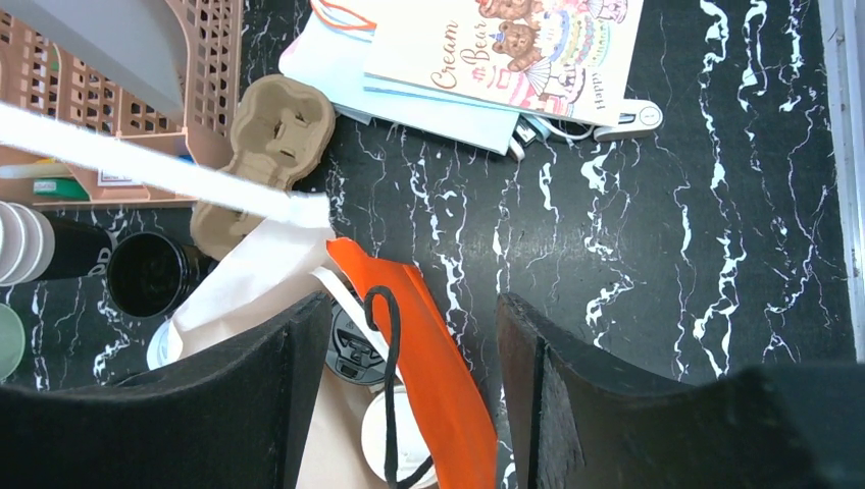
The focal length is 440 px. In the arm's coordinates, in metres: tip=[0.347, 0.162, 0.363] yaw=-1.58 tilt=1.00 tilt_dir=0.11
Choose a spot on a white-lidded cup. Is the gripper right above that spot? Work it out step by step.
White-lidded cup: at (412, 452)
Where the gripper would land: (482, 300)
Gap right in the picture: about -0.053 m
Gap up in the picture: about -0.128 m
Picture right, in the arm's axes = (cos(yaw), sin(yaw)) = (cos(-1.58), sin(-1.58)) = (-0.009, -1.000)
Picture up, in the arm's axes = (-sin(yaw), cos(yaw)) = (1.000, -0.009)
Move = gap right * picture right + gap up * picture up = -0.053 * (-0.009, -1.000) + (-0.128) * (1.000, -0.009) = (-0.128, 0.054) m
Goal = tip + move = (0.347, 0.162) + (-0.128, 0.054) = (0.219, 0.216) m
Length of the move = sqrt((-0.128)^2 + 0.054^2) = 0.139 m
Lined up (within 0.02 m)? 0.139 >= 0.02, so no
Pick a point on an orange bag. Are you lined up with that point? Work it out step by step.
Orange bag: at (452, 417)
Where the gripper would land: (482, 300)
Gap right in the picture: about -0.005 m
Gap up in the picture: about -0.074 m
Picture right, in the arm's axes = (cos(yaw), sin(yaw)) = (cos(-1.58), sin(-1.58)) = (-0.009, -1.000)
Picture up, in the arm's axes = (-sin(yaw), cos(yaw)) = (1.000, -0.009)
Move = gap right * picture right + gap up * picture up = -0.005 * (-0.009, -1.000) + (-0.074) * (1.000, -0.009) = (-0.074, 0.006) m
Goal = tip + move = (0.347, 0.162) + (-0.074, 0.006) = (0.273, 0.168) m
Length of the move = sqrt((-0.074)^2 + 0.006^2) = 0.074 m
Lined up (within 0.02 m)? 0.074 >= 0.02, so no
